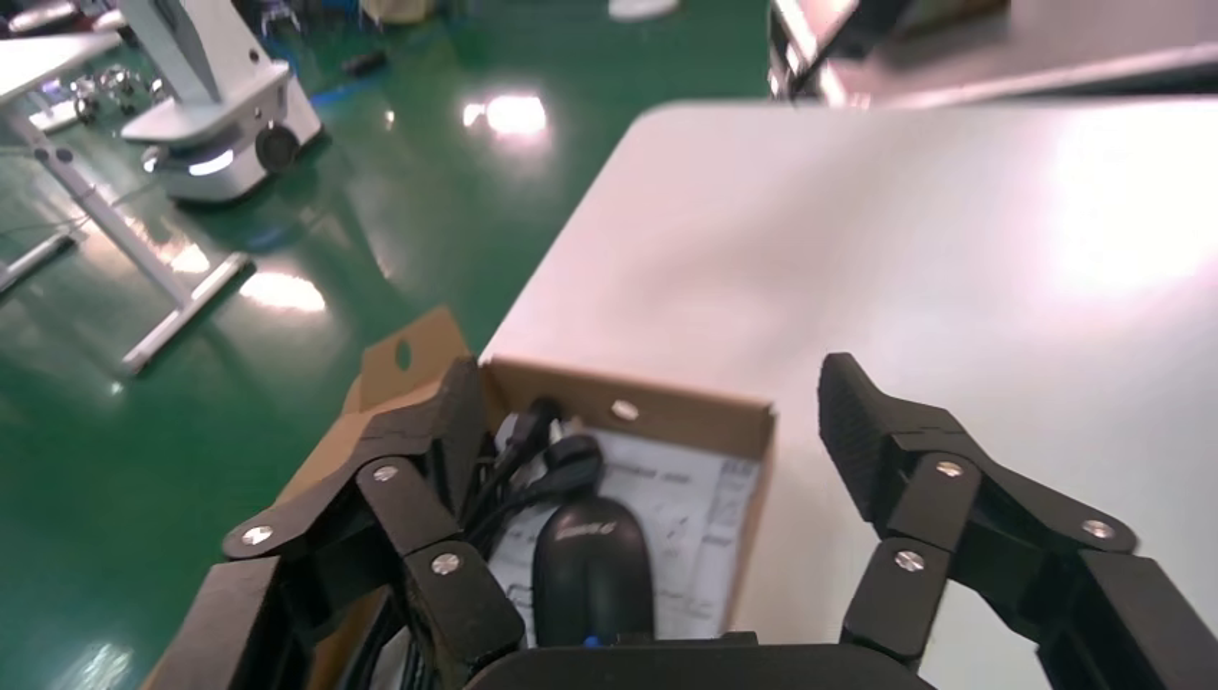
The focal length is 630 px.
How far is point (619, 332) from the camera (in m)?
0.449
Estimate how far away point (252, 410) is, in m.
1.583
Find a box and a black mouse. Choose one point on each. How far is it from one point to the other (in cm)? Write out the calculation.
Box: pixel (704, 420), depth ≈ 35.6 cm
Black mouse: pixel (593, 600), depth ≈ 29.6 cm
Offset in the image plane ≈ 10.0 cm
Depth offset = 35.6 - 29.6 = 6.0 cm
Distance = √(offset in the image plane² + depth offset²) = √(10.0² + 6.0²) = 11.7 cm
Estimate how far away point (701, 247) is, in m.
0.499
